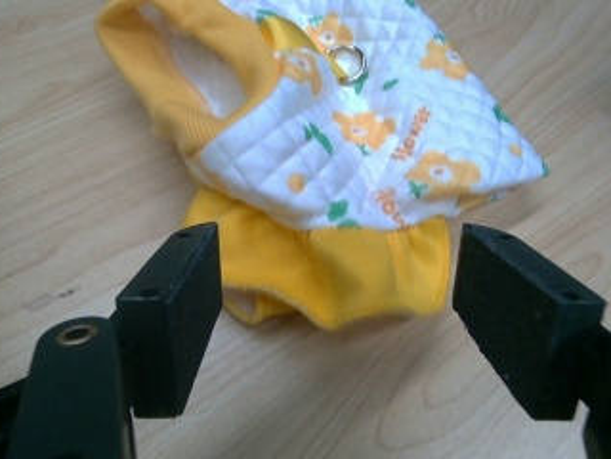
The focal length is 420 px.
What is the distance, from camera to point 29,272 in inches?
6.13

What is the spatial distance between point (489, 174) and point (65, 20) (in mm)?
247

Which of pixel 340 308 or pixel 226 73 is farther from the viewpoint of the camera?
pixel 226 73

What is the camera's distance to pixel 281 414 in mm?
137

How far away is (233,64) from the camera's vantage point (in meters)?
0.172

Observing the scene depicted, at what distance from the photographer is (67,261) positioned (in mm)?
159

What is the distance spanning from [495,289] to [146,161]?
0.158 meters

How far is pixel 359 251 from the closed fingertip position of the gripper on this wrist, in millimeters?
18

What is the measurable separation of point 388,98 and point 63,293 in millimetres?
158

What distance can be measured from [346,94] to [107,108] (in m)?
0.119

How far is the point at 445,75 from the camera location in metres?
0.192

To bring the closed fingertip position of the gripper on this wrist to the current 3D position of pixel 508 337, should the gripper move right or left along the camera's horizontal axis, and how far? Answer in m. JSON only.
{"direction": "right", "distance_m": 0.032}

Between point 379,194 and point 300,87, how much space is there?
0.164 ft

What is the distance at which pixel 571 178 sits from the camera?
20.1cm

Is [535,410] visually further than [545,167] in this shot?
No

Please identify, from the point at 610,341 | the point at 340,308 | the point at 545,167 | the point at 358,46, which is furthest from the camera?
the point at 358,46

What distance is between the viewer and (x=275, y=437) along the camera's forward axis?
133 mm

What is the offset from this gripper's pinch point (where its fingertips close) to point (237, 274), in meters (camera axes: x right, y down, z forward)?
(-0.031, 0.008, 0.029)

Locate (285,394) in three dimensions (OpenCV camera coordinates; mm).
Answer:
(-7, 56, 140)

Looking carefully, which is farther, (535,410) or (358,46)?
(358,46)

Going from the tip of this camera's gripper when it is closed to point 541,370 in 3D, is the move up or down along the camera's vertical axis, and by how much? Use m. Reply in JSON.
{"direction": "down", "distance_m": 0.017}

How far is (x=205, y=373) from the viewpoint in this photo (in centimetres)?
14.1

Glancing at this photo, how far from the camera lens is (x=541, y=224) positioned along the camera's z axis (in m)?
0.185

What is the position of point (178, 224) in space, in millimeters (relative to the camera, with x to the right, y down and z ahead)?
(-53, -2, 172)

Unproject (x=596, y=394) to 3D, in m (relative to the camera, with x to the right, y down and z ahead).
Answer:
(0.047, 0.027, 0.067)

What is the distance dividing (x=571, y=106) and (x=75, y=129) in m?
0.260

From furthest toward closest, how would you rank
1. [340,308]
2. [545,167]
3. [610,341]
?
[545,167] > [340,308] > [610,341]
